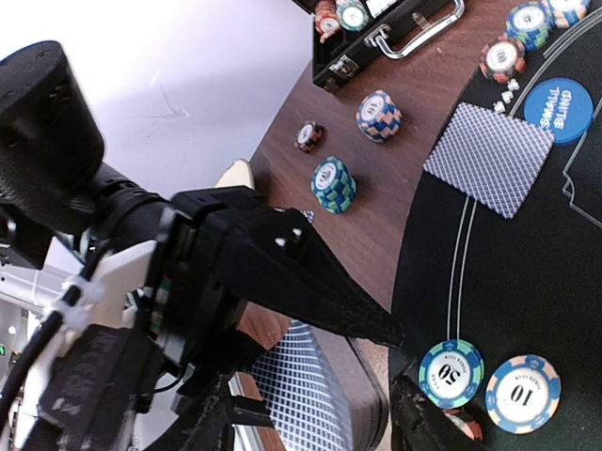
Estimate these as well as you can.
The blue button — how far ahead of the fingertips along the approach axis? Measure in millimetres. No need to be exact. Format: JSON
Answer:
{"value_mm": 101}
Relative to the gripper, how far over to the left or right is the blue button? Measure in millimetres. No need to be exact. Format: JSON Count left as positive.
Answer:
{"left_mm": -156}
